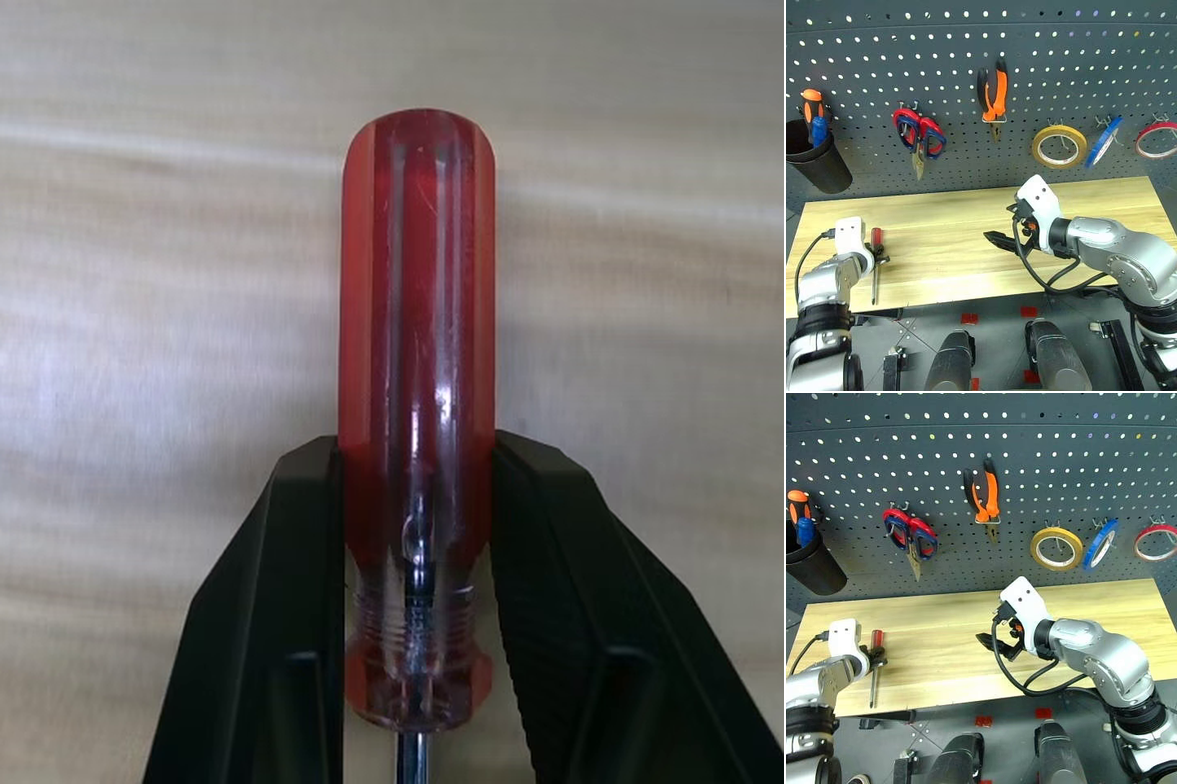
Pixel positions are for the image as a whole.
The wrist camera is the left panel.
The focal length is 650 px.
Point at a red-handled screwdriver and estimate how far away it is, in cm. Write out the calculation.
Location: (412, 427)
Opposite edges: (340, 430), (494, 433)
Size in the image = √((494 − 340)² + (433 − 430)²) = 154 px
Real size ≈ 2.2 cm
Distance from the camera = focal length × real size ÷ size in the image = 650 × 2.2 ÷ 154 = 9.3 cm
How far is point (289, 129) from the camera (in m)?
0.117
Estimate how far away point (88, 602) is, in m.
0.108
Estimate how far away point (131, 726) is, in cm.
10.5
